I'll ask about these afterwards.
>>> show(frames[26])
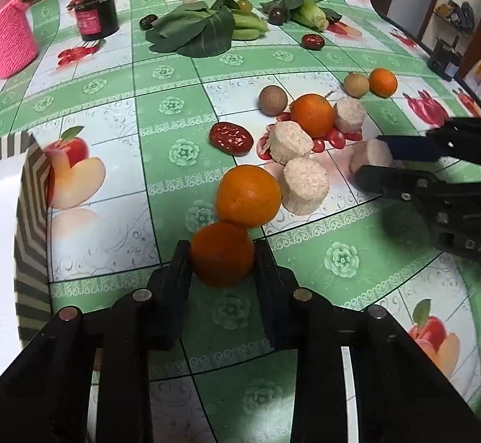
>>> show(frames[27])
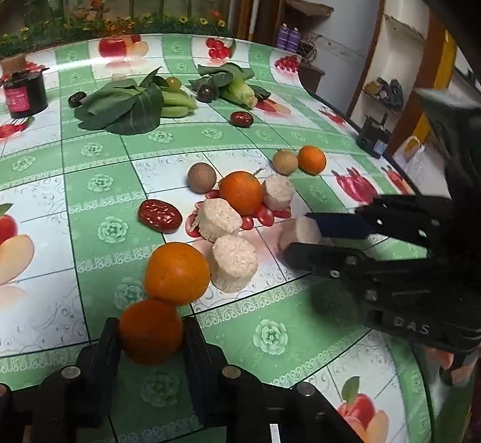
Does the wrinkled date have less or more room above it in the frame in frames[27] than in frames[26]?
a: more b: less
a

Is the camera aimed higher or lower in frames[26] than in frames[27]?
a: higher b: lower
b

